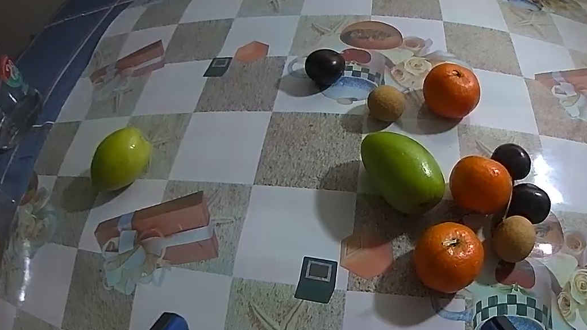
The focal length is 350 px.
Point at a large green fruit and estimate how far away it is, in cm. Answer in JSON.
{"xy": [402, 172], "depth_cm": 18.1}
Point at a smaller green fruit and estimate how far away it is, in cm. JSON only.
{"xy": [121, 159], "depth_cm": 20.6}
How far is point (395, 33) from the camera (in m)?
0.274
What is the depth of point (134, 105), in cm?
26.6
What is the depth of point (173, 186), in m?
0.227
